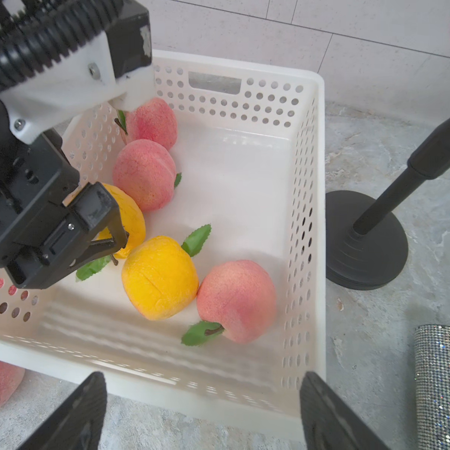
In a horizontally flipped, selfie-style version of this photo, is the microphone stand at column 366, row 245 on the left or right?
left

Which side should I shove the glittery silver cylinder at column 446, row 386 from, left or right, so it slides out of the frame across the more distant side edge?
right

